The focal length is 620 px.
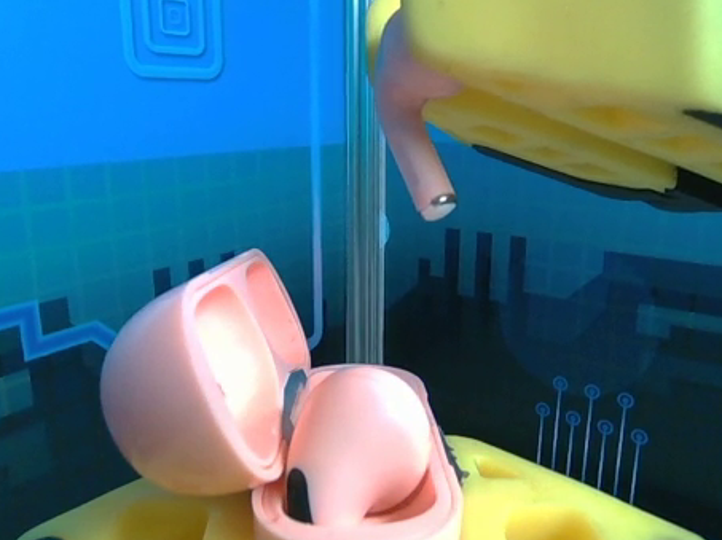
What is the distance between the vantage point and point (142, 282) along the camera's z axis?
59.0cm

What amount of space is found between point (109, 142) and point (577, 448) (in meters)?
0.61

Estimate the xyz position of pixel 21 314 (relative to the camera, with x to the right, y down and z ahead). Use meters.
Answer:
(-0.277, 0.036, 0.500)

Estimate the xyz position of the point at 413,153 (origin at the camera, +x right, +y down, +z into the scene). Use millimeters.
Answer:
(9, -19, 103)

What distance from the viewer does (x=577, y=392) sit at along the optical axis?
0.73 meters

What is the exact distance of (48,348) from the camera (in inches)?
20.57

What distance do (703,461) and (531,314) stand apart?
232mm

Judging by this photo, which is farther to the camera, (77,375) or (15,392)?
(77,375)

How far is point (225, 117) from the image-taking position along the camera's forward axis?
2.105ft

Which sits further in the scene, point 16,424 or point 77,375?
point 77,375

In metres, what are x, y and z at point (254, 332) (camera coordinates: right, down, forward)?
(-0.013, 0.008, 0.078)

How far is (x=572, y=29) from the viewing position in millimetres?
69

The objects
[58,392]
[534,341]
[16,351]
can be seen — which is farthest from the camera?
[534,341]

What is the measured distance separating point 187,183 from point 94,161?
4.03 inches

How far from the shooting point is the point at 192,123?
60.9 cm

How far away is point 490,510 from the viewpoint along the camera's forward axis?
67 mm

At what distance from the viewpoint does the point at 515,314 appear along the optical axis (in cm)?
75.6

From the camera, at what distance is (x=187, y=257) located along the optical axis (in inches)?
24.79

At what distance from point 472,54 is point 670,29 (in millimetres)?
22

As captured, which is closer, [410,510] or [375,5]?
[410,510]

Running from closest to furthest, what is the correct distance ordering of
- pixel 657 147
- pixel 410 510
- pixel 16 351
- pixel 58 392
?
pixel 410 510 → pixel 657 147 → pixel 16 351 → pixel 58 392

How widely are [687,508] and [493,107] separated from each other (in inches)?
28.94

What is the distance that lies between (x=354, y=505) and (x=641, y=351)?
2.271 ft
